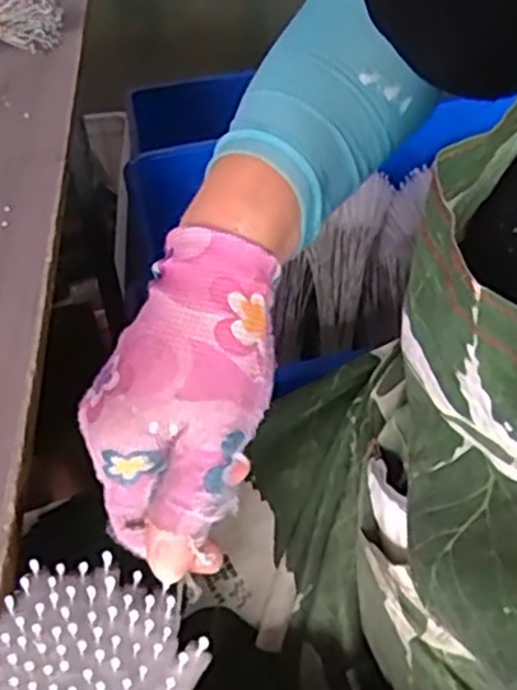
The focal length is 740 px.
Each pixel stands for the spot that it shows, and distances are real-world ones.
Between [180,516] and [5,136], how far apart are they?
0.44m

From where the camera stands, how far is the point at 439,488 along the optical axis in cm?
30.9

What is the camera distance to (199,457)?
10.81 inches

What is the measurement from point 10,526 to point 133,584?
0.09 m

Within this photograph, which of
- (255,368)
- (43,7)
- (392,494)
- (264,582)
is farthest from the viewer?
(43,7)

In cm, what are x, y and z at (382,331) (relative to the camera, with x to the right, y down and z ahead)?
(15.1, -1.8, 91.9)

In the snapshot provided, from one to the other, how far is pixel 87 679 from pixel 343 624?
0.575ft

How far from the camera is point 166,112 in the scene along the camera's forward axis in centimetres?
137.0

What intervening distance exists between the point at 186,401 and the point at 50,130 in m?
0.41

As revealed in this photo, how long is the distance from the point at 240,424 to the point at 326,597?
17.1 cm

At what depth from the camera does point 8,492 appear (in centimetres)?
36.7

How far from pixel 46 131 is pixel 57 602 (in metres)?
0.43

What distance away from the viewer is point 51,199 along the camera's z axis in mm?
533

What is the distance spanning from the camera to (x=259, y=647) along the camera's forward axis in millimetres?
417

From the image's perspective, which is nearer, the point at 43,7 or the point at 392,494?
the point at 392,494

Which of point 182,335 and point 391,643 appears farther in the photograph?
point 391,643

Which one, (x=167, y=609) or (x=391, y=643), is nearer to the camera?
(x=167, y=609)

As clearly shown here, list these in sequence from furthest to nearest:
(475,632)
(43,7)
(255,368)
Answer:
1. (43,7)
2. (255,368)
3. (475,632)

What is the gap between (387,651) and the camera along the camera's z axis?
36.1cm

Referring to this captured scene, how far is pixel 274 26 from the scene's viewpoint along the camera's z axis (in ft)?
7.26

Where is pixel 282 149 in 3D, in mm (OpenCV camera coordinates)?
(10, -82, 306)

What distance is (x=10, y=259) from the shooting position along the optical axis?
0.49 metres

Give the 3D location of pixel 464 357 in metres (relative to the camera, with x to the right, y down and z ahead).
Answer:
(0.056, 0.003, 0.207)
